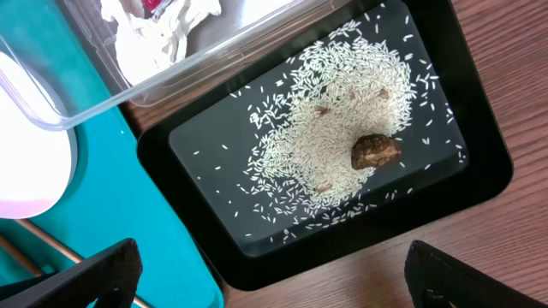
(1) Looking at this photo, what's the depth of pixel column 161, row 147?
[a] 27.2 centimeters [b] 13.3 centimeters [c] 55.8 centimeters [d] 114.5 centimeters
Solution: a
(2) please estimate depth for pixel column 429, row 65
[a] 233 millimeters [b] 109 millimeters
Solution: a
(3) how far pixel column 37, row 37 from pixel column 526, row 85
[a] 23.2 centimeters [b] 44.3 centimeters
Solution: b
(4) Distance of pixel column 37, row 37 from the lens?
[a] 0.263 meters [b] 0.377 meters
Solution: a
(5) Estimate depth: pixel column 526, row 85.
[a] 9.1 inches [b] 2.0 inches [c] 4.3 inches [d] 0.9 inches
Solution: a
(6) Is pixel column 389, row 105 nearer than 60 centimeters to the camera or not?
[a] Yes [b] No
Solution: a
